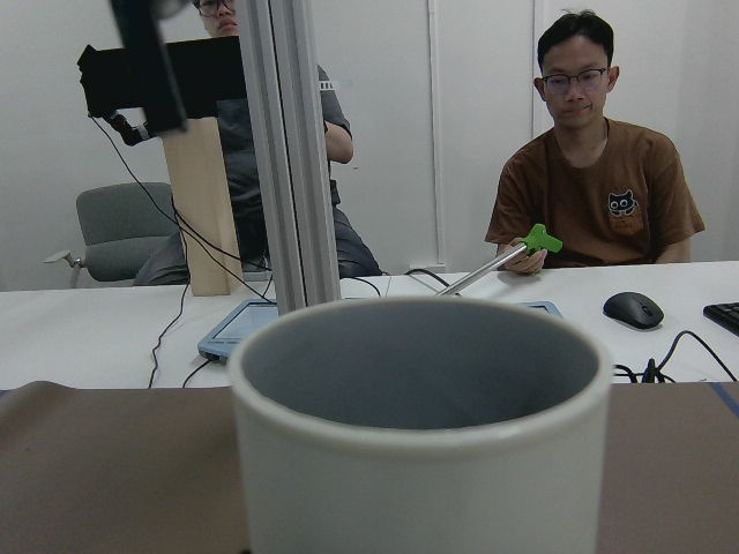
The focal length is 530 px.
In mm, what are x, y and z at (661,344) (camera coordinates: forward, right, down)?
(843, 459, 109)

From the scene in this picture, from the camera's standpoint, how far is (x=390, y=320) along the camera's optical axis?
154mm

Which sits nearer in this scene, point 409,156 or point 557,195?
point 557,195

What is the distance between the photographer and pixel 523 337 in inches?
5.79

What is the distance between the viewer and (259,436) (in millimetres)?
97

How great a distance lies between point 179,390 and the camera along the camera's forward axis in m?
0.61

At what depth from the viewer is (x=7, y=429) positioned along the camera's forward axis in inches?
22.05

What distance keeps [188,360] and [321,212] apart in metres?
0.54

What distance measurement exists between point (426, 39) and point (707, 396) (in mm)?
2038

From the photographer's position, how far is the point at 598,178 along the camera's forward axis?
4.599ft

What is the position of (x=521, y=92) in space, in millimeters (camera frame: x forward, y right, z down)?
(2272, 640, -777)

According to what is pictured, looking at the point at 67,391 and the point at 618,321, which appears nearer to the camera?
the point at 67,391

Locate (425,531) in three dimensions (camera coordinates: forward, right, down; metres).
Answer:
(0.084, 0.009, 0.040)

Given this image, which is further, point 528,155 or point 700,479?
point 528,155

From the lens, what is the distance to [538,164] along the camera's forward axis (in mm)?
1465

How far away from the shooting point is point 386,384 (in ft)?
0.51

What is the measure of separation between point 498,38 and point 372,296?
1.57 m

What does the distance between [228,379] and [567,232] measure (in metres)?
1.01

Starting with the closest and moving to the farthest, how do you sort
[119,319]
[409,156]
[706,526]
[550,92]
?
[706,526]
[119,319]
[550,92]
[409,156]

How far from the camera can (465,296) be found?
110.5cm

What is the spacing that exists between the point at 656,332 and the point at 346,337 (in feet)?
2.88

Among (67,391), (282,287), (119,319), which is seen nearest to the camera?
(282,287)

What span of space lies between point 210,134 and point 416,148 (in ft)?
4.40
